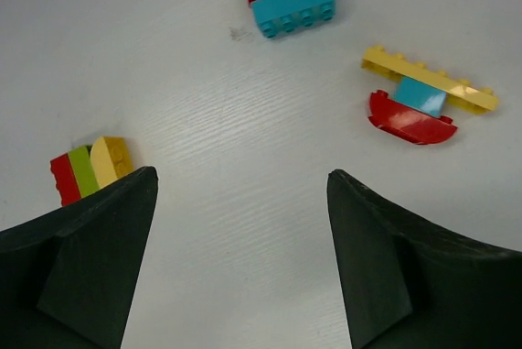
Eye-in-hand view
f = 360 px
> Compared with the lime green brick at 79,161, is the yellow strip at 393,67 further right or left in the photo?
right
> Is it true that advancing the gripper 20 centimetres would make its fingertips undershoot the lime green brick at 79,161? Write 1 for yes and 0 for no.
0
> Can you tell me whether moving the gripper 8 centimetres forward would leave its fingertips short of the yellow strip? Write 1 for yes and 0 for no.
1
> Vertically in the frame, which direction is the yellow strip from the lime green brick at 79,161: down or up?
up
